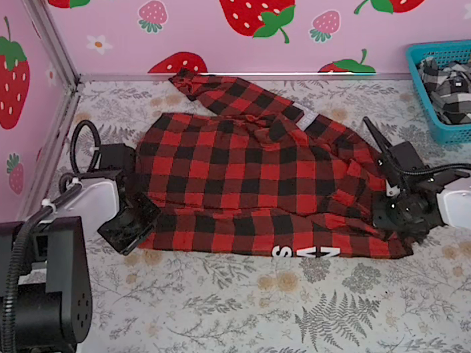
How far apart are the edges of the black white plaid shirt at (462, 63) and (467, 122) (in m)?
0.163
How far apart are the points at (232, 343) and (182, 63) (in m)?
0.693
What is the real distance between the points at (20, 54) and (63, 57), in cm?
14.3
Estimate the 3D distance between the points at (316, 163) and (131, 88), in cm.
51.3
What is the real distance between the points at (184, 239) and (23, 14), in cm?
61.0
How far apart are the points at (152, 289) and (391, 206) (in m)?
0.459
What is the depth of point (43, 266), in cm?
52.3
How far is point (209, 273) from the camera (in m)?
0.915
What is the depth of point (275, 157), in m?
1.068
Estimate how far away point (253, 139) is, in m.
1.078
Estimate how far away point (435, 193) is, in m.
0.680
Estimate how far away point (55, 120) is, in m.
1.210
